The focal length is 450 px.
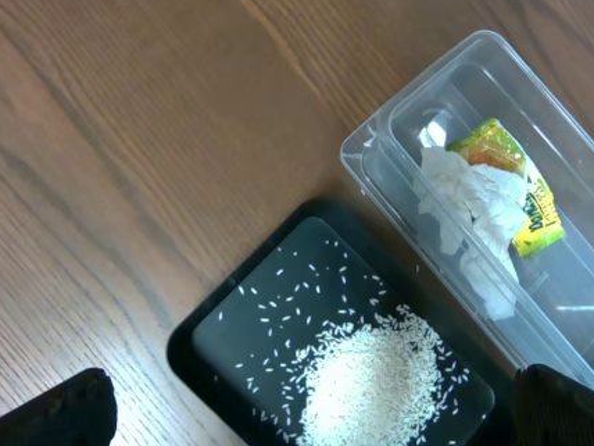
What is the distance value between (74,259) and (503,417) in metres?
0.410

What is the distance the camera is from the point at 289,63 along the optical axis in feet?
1.432

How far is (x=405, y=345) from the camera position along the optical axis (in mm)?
407

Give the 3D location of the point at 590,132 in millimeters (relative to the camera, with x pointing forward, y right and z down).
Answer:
(469, 313, -96)

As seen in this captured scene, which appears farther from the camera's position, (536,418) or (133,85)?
(133,85)

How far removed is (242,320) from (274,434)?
0.102 metres

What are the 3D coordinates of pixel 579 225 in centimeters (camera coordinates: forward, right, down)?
(44.3, 28.5, 0.3)

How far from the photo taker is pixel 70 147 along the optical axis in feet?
1.317

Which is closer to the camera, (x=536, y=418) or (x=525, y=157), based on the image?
(x=536, y=418)

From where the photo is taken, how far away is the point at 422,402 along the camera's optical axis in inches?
15.79

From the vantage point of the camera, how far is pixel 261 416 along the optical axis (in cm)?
38.6

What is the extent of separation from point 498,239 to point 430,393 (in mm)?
152

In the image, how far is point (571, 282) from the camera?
434 mm

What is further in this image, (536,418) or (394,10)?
(394,10)

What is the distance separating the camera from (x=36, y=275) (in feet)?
1.255

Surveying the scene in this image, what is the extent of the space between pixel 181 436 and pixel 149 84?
0.312m

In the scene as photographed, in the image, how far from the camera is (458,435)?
400mm

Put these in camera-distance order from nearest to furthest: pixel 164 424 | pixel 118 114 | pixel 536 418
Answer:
pixel 536 418 < pixel 164 424 < pixel 118 114

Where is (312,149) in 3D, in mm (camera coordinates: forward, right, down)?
(427, 15, -69)

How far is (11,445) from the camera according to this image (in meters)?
0.065

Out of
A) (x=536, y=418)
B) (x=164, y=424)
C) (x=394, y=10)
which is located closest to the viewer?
(x=536, y=418)

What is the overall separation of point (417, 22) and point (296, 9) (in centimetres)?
12.5
